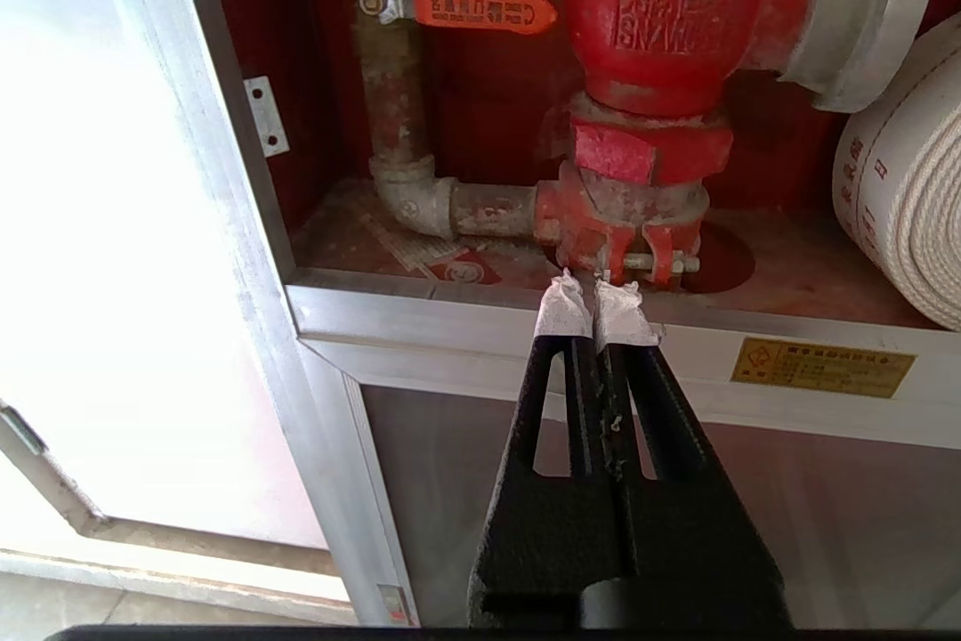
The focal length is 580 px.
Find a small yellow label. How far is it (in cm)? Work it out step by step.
Location: (822, 368)
Edges: (738, 358), (904, 377)
Size in the image = sqrt((904 - 738)^2 + (377 - 358)^2) = 167 px
Actual size: about 9.1 cm
Distance from the camera = focal length * actual size / size in the image = 580 * 9.1 / 167 = 31.6 cm
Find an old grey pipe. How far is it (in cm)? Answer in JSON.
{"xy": [396, 117], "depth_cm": 34.5}
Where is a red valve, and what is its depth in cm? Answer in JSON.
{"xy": [654, 53], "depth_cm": 27.3}
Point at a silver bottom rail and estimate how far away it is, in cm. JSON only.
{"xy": [467, 312], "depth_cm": 33.4}
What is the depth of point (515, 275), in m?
0.376
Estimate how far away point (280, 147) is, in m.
0.314
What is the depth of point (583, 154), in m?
0.323
